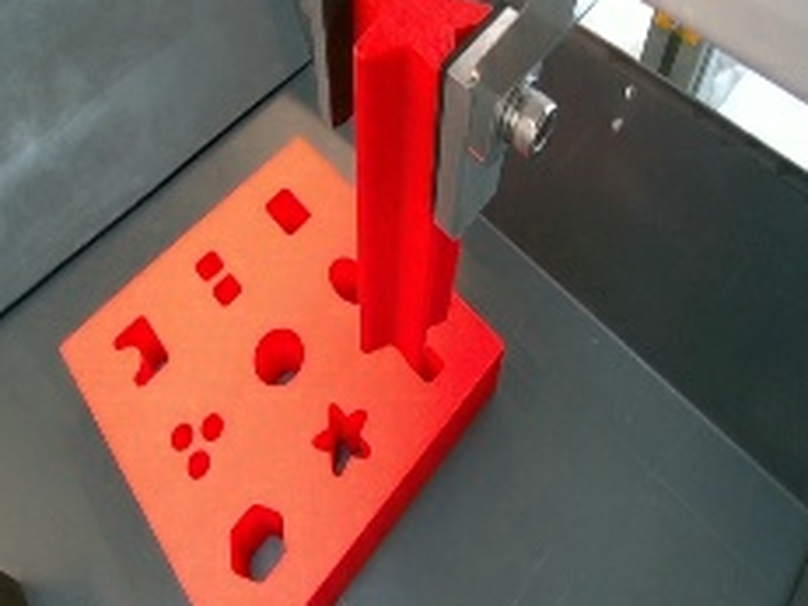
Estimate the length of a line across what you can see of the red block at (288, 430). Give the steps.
Real size ~ 23.3 cm
Opposite edges: (138, 276), (385, 530)
Size in pixels = sqrt((385 - 138)**2 + (530 - 276)**2) = 354 px
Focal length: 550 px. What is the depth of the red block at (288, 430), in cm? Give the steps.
Depth = focal length * real size / size in pixels = 550 * 23.3 / 354 = 36.2 cm
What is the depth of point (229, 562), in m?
0.321
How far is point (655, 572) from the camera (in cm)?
35.5
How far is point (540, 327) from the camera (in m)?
0.441
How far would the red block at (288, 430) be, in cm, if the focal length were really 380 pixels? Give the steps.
Depth = focal length * real size / size in pixels = 380 * 23.3 / 354 = 25.0 cm
